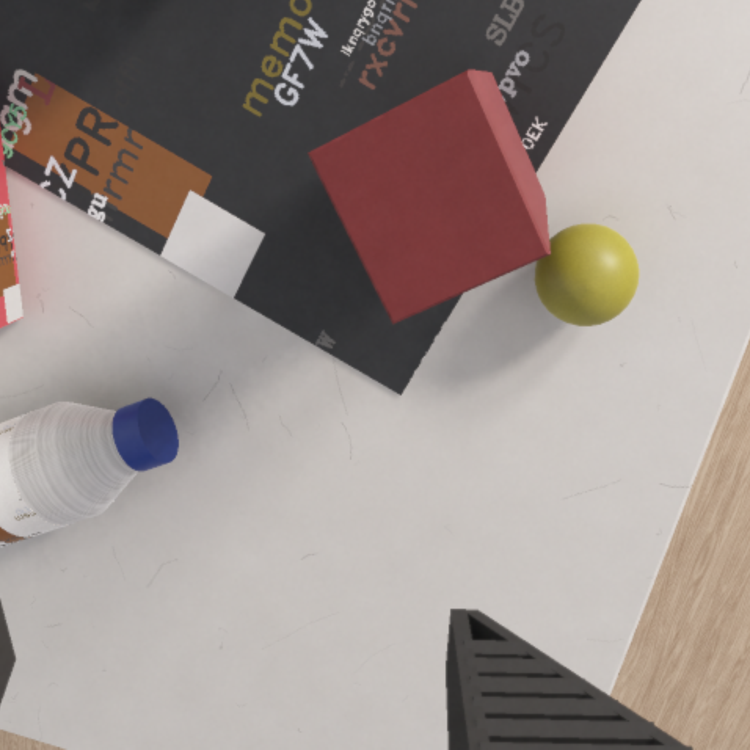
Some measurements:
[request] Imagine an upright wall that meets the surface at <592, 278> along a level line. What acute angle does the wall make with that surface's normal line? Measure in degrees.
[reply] approx. 9°
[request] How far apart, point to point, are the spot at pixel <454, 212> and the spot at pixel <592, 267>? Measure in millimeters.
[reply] approx. 102 mm
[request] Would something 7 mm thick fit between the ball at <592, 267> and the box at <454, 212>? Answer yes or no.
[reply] yes
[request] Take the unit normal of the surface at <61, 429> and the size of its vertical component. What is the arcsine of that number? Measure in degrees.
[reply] approx. 32°
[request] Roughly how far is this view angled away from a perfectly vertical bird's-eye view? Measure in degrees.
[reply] approx. 22°
